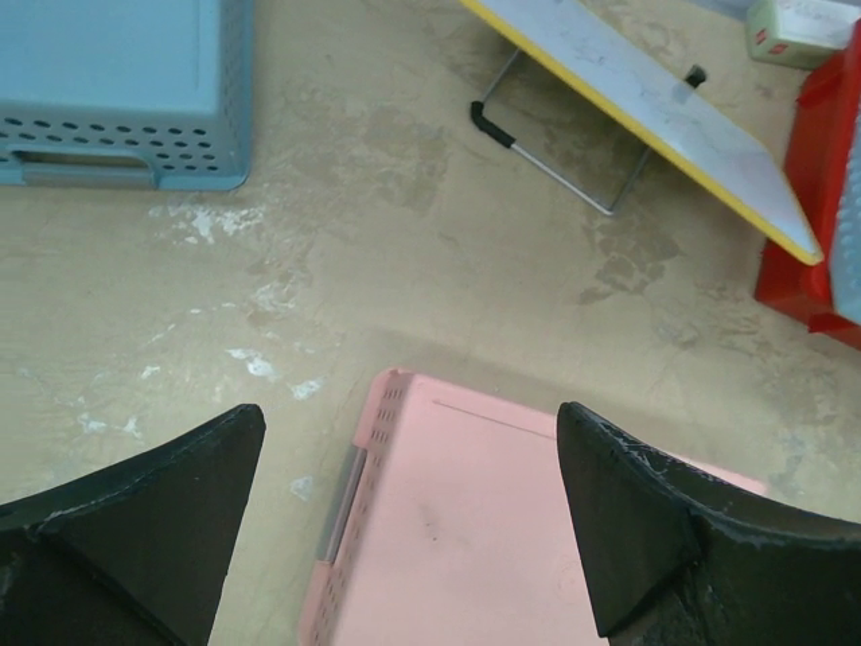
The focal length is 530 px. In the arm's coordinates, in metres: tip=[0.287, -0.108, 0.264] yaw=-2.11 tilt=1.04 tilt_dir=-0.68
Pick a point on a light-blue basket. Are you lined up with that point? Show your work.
Light-blue basket: pixel (127, 93)
Spot straight below the gripper: (345, 423)
Gap right in the picture ≈ -0.139 m
Gap up in the picture ≈ 0.188 m
Picture right, in the arm's axes = (cos(yaw), sin(yaw)) = (cos(-2.11), sin(-2.11)) = (-0.513, -0.858)
Picture up, in the arm's axes = (-sin(yaw), cos(yaw)) = (0.858, -0.513)
Move = gap right × picture right + gap up × picture up = -0.139 × (-0.513, -0.858) + 0.188 × (0.858, -0.513) = (0.233, 0.023) m
Target = tip + move = (0.287, -0.108) + (0.233, 0.023) = (0.520, -0.085) m
Length of the move = √(0.233² + 0.023²) = 0.234 m
Lined up (within 0.02 m)? 0.234 ≥ 0.02, so no
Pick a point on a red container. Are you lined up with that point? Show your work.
Red container: pixel (794, 288)
Spot straight below the gripper: (345, 423)
Gap right in the picture ≈ 0.372 m
Gap up in the picture ≈ 0.112 m
Picture right, in the arm's axes = (cos(yaw), sin(yaw)) = (cos(-2.11), sin(-2.11)) = (-0.513, -0.858)
Picture up, in the arm's axes = (-sin(yaw), cos(yaw)) = (0.858, -0.513)
Move = gap right × picture right + gap up × picture up = 0.372 × (-0.513, -0.858) + 0.112 × (0.858, -0.513) = (-0.095, -0.377) m
Target = tip + move = (0.287, -0.108) + (-0.095, -0.377) = (0.192, -0.485) m
Length of the move = √((-0.095)² + (-0.377)²) = 0.389 m
Lined up (within 0.02 m)? 0.389 ≥ 0.02, so no
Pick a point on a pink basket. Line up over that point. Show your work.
Pink basket: pixel (450, 545)
Spot straight below the gripper: (345, 423)
Gap right in the picture ≈ 0.058 m
Gap up in the picture ≈ -0.073 m
Picture right, in the arm's axes = (cos(yaw), sin(yaw)) = (cos(-2.11), sin(-2.11)) = (-0.513, -0.858)
Picture up, in the arm's axes = (-sin(yaw), cos(yaw)) = (0.858, -0.513)
Move = gap right × picture right + gap up × picture up = 0.058 × (-0.513, -0.858) + (-0.073) × (0.858, -0.513) = (-0.092, -0.012) m
Target = tip + move = (0.287, -0.108) + (-0.092, -0.012) = (0.195, -0.120) m
Length of the move = √((-0.092)² + (-0.012)²) = 0.093 m
Lined up already (within 0.02 m)? 0.093 ≥ 0.02, so no
